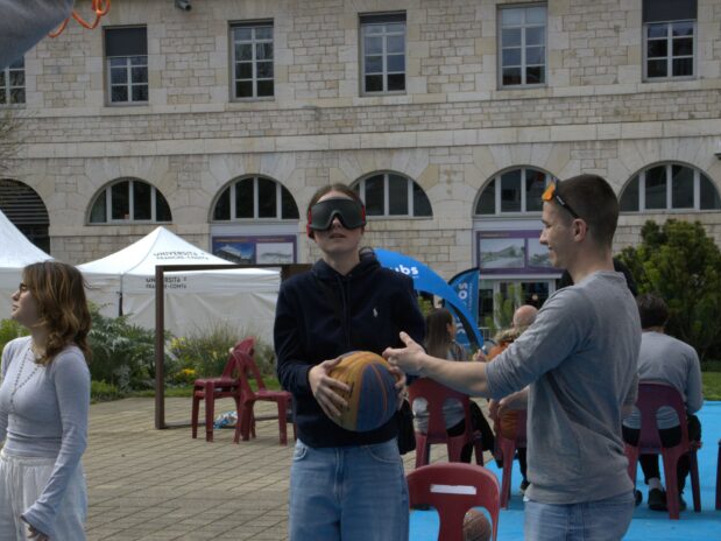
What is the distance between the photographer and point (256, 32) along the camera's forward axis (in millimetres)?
32753

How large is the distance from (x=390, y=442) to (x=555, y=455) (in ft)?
2.15

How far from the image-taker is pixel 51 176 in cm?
3357

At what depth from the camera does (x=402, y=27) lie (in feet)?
105

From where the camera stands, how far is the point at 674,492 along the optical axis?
852cm

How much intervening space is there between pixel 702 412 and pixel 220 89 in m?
20.0

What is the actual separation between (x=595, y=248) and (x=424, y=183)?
27.9 meters

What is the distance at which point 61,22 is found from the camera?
145cm

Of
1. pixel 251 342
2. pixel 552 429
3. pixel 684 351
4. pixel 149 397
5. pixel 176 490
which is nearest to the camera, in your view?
pixel 552 429

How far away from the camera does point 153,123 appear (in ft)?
108

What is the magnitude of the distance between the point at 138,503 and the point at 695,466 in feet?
14.5

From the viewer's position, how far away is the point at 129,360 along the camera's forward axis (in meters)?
20.7

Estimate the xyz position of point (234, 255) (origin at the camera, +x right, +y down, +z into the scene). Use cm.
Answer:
(-349, -40, 3262)

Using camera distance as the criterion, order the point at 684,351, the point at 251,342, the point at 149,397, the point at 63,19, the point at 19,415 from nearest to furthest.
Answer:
the point at 63,19
the point at 19,415
the point at 684,351
the point at 251,342
the point at 149,397

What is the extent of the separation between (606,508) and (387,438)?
803mm

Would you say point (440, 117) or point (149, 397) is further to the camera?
point (440, 117)

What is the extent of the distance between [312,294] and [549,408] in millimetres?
934

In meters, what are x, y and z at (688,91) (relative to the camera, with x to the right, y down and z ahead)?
(8.37, -4.55, 30.10)

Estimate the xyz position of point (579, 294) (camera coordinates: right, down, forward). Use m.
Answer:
(0.68, 0.07, 3.65)

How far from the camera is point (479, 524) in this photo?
4.59 metres

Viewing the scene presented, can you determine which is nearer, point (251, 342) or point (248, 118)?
point (251, 342)

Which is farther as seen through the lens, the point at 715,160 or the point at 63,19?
the point at 715,160

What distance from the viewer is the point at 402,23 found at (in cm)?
3208
